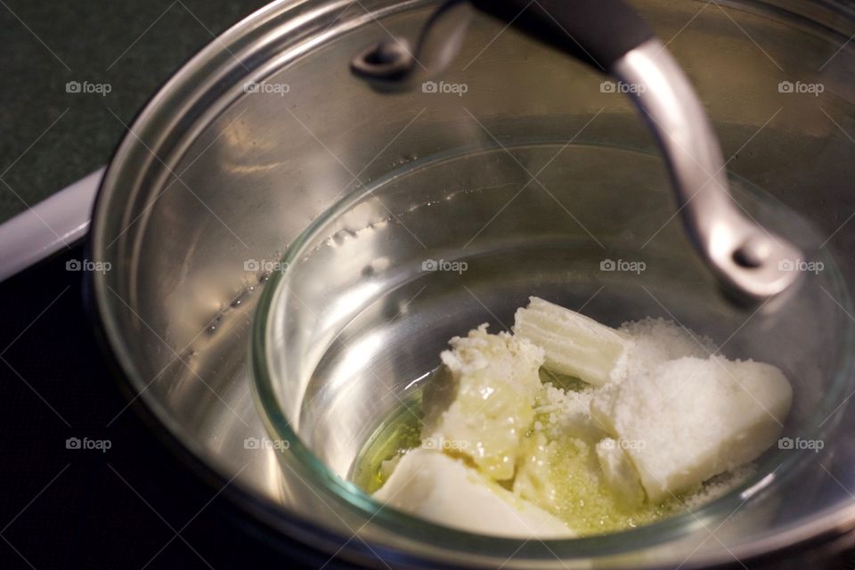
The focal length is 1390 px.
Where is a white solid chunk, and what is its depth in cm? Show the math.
Location: (463, 498)
Opposite edges: (392, 475), (574, 535)
Size in the image = sqrt((574 - 392)^2 + (535 - 475)^2) = 192 px
Physical size: about 4.3 cm
Distance from the camera = focal length * physical size / size in the image = 1390 * 4.3 / 192 = 31.1 cm
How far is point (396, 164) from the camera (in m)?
0.401
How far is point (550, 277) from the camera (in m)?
0.399
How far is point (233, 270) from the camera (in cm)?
38.1
